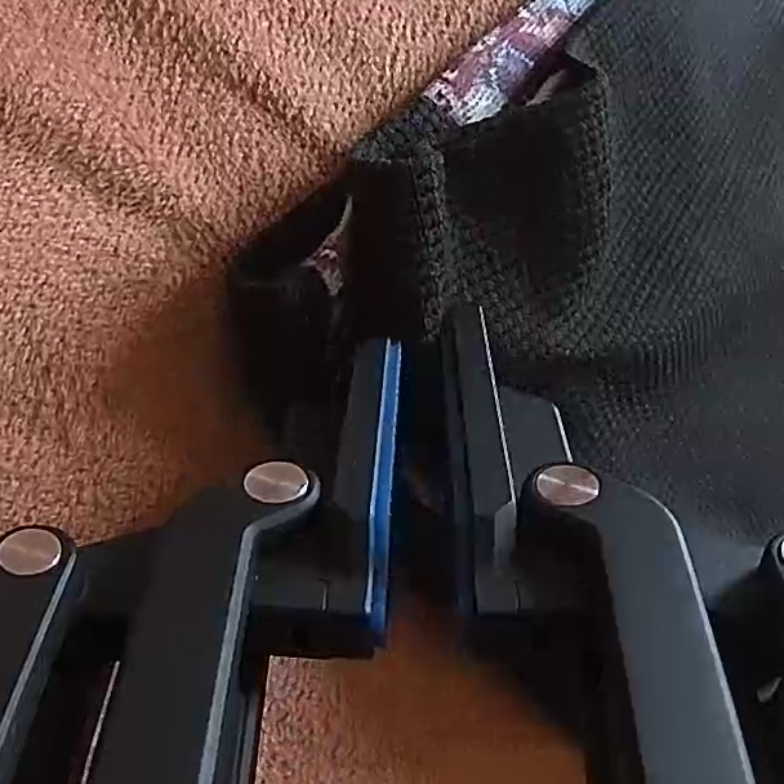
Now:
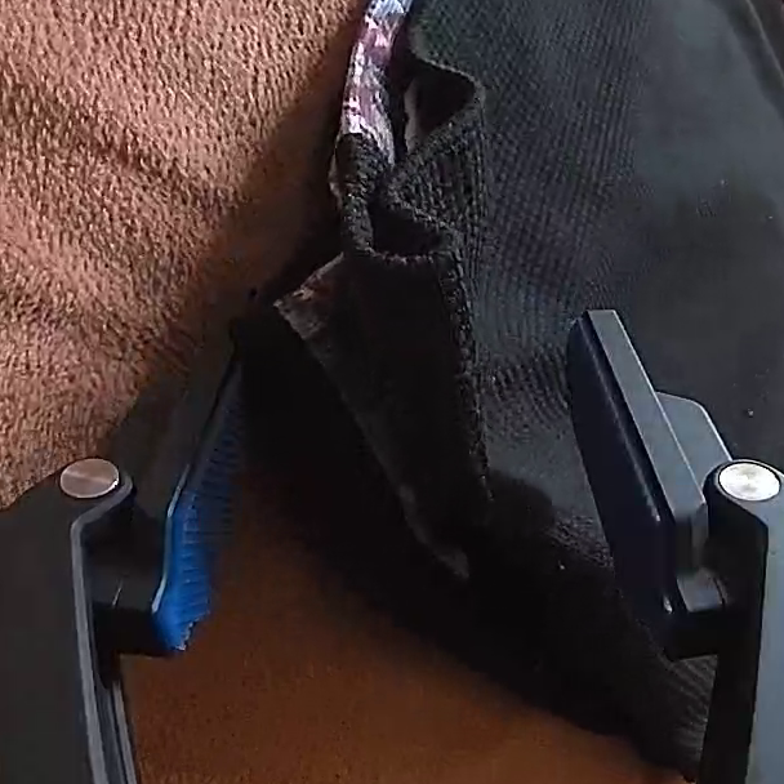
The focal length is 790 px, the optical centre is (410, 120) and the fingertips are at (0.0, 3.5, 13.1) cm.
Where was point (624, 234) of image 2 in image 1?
[757, 271]
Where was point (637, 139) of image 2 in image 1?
out of view
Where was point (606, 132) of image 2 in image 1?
[754, 172]
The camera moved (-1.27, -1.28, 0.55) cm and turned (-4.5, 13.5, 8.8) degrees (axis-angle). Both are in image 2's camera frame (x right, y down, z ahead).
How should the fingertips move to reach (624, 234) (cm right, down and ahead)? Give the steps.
Same point in image 1: (757, 271)
Lens distortion: too large to triangulate
Estimated depth ≈ 19.4 cm
Right of the camera ≈ 5.4 cm
Down from the camera ≈ 2.9 cm
Offset = (right, down, depth) − fingertips = (5.4, 2.9, 19.4) − (0.0, 3.5, 13.1) = (5.4, -0.6, 6.3) cm
Would closing now pinch that exact spot? no
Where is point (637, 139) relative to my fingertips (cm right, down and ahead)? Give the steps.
Same point in image 1: out of view, so can't triangulate
Estimated depth ≈ 21.0 cm
Right of the camera ≈ 6.2 cm
Down from the camera ≈ 0.5 cm
Offset = (right, down, depth) − fingertips = (6.2, 0.5, 21.0) − (0.0, 3.5, 13.1) = (6.2, -3.0, 7.9) cm
Would closing now pinch that exact spot? no
